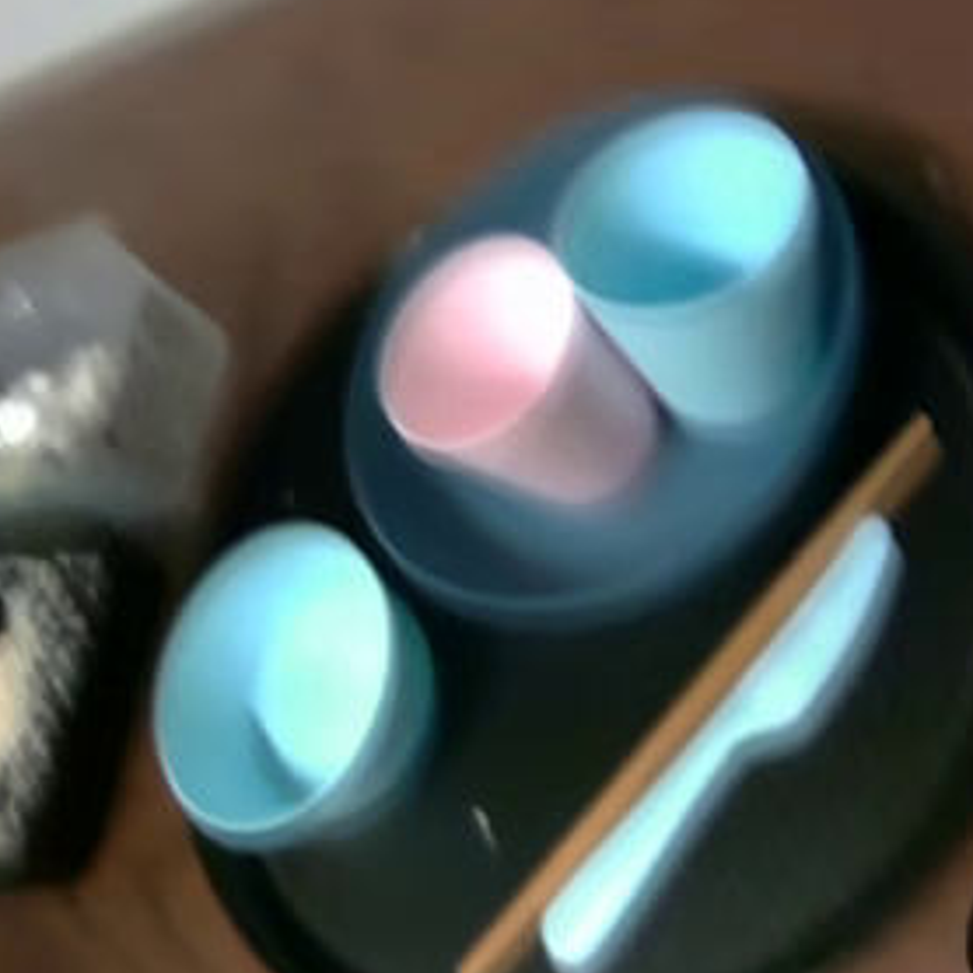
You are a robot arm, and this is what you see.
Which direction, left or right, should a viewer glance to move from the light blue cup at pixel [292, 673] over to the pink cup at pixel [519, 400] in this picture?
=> right
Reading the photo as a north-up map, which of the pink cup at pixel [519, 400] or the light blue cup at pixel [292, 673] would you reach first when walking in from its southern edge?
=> the light blue cup
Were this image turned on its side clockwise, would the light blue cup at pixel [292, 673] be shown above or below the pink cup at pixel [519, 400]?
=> above
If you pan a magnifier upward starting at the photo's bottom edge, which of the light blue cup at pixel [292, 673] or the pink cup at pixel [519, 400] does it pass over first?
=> the light blue cup
